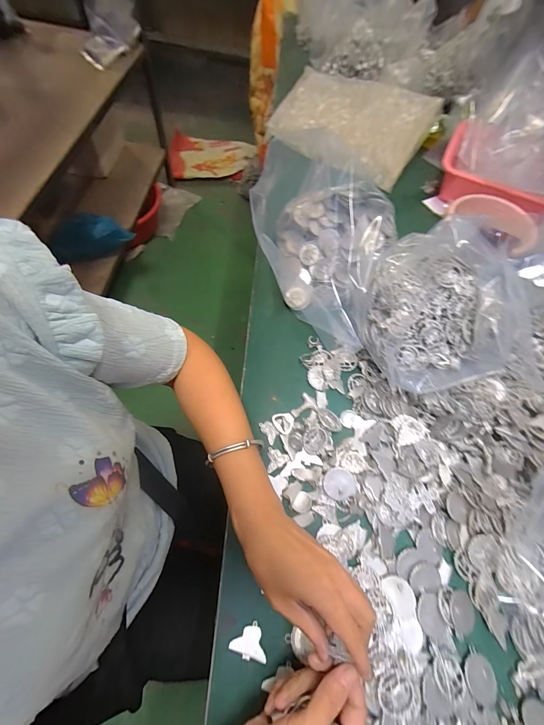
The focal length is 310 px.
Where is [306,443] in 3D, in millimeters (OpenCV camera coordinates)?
(43, 101, 384)

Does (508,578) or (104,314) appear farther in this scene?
(508,578)

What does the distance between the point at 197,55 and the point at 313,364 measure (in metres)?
2.553

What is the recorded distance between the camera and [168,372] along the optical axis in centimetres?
33.2

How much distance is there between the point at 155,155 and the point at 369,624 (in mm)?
1678

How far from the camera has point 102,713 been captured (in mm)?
399

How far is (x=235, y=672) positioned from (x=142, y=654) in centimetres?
17.0

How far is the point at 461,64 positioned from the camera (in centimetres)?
77.8

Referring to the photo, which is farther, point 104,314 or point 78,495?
point 104,314

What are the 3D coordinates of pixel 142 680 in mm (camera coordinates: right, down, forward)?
(-169, 416, 401)

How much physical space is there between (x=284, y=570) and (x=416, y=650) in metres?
0.196

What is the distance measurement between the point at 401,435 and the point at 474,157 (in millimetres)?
655

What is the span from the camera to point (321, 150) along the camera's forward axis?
2.296 feet

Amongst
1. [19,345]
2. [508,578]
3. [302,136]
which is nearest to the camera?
[19,345]

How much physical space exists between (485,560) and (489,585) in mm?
25

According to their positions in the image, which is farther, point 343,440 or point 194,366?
point 343,440

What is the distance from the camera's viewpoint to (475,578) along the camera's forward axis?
0.347 m

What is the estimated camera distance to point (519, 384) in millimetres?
425

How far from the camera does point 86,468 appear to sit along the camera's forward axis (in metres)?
0.231

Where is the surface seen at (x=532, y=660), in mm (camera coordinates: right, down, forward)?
(271, 310, 319)

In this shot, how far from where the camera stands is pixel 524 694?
30.8cm

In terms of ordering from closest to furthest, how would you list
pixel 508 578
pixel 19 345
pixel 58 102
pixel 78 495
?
pixel 19 345 < pixel 78 495 < pixel 508 578 < pixel 58 102

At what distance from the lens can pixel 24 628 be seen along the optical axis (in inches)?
7.38
